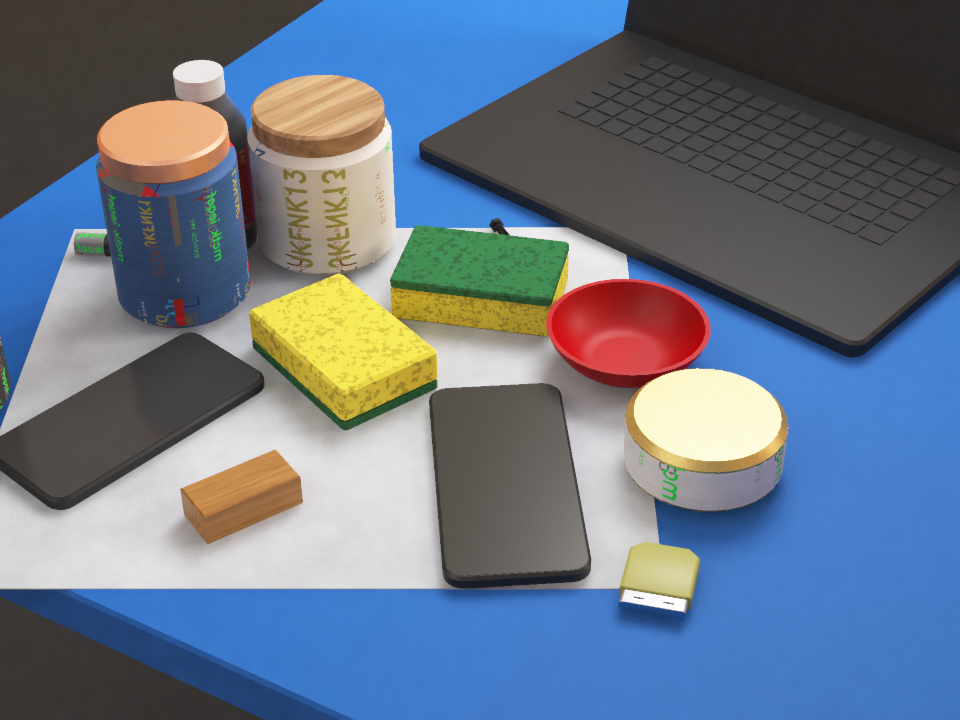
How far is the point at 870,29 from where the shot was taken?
45.18 inches

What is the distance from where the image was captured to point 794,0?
3.872 ft

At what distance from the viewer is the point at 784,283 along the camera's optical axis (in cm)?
100.8

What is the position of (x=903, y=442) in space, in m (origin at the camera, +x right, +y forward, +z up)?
(0.231, 0.907, -0.045)

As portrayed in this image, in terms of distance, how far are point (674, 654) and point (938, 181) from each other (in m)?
0.46

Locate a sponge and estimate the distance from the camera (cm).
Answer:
(479, 279), 98.4 cm

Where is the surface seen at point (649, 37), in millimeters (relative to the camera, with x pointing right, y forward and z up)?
(130, 1272, 247)

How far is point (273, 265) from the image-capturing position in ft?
3.44

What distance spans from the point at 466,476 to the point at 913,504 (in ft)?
0.77

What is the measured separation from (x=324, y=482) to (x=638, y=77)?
0.48 meters

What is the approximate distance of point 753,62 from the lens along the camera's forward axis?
1217mm

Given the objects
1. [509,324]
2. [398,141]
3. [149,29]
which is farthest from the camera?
[149,29]

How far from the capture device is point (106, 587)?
2.698 feet

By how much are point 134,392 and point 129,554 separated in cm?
12.3

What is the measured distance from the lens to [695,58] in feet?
4.09

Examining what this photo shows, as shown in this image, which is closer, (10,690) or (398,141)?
(398,141)

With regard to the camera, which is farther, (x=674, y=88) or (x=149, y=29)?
(x=149, y=29)

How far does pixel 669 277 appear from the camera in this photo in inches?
40.78
